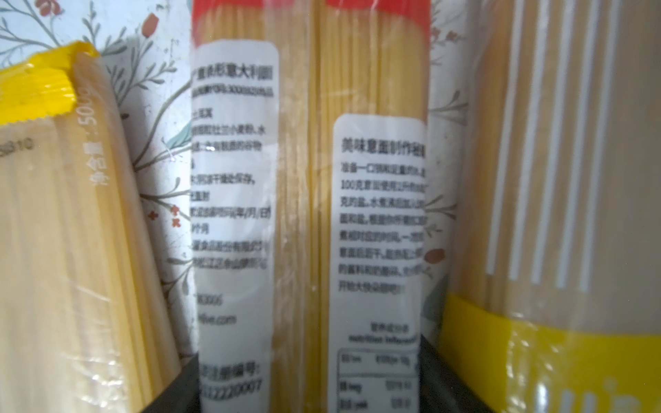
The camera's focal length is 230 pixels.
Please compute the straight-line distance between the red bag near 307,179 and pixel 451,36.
3.3 inches
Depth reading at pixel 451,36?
3.6 inches
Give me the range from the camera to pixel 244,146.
2.6 inches
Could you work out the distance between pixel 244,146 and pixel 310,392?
2.6 inches
